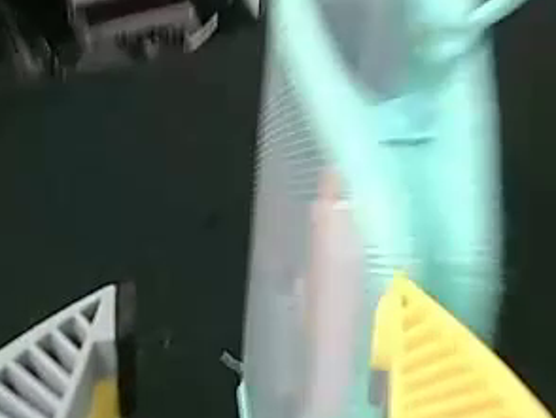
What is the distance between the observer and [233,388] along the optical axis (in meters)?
0.36

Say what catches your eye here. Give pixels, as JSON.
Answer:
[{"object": "pouch", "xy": [348, 212]}]

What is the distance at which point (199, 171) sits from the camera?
470 mm

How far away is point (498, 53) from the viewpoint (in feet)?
1.85

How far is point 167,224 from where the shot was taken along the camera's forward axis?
0.44 metres

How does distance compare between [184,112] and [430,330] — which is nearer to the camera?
[430,330]

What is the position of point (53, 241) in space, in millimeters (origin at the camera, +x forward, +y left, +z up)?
(425, 112, -17)

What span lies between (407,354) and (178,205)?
13.49 inches

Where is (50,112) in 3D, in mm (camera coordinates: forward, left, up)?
(505, 137, 58)

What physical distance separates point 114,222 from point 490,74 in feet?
0.84

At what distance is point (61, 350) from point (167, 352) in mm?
269

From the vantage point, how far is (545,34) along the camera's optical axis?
1.916 ft

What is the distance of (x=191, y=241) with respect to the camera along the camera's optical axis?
429 millimetres

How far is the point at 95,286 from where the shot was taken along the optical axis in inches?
15.91

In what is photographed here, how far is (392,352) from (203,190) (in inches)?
13.77

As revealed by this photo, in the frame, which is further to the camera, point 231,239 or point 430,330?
point 231,239

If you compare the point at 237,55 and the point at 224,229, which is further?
the point at 237,55

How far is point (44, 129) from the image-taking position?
492 millimetres
